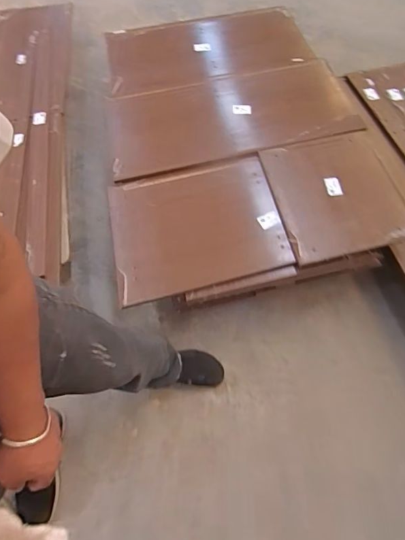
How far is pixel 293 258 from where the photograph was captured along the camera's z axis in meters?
1.063

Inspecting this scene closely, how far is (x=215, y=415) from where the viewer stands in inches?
46.24

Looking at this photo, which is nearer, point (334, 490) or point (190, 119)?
point (334, 490)

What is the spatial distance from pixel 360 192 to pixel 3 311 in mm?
990

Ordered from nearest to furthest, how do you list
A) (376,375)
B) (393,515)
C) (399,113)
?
1. (393,515)
2. (376,375)
3. (399,113)

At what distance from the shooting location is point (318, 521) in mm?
1047

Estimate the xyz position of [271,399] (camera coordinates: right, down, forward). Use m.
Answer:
(0.200, 0.344, 1.179)

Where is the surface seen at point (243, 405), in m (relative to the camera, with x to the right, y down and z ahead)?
(0.119, 0.352, 1.163)

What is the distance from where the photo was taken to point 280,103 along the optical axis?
49.54 inches

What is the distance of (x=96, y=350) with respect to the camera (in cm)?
68.6

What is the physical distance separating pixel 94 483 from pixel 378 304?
3.022 ft

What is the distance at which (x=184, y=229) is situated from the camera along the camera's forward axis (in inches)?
43.65

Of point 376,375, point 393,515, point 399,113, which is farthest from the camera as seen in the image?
point 399,113

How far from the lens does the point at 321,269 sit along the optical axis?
1.060 m

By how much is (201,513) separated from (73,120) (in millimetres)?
1465

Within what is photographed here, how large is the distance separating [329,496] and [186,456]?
14.63 inches

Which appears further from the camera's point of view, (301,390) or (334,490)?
(301,390)

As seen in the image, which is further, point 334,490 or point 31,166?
point 31,166

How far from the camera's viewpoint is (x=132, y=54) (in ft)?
4.484

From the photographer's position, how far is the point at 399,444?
1.073 m

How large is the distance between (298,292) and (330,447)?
43.0 centimetres

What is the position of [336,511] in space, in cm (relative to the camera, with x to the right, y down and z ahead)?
(32.7, 55.3, 104.5)

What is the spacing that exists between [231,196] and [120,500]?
32.71 inches
